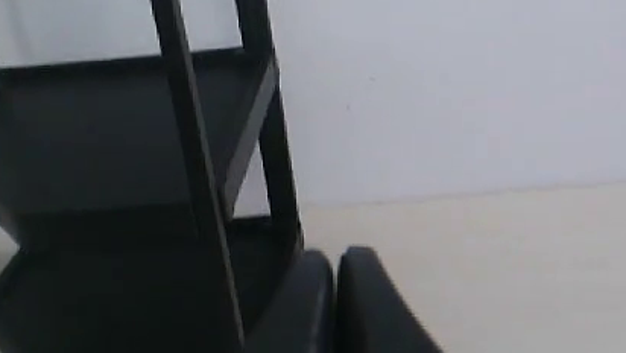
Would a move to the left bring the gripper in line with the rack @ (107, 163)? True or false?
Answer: True
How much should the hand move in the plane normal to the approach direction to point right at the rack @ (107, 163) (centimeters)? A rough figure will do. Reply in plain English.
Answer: In the tool frame, pointing the fingers straight at the rack @ (107, 163) calls for a shift of 13 cm left and 11 cm down.
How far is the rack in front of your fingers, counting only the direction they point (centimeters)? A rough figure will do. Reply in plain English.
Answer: The fingertips would come level with the rack after a forward move of 28 cm.
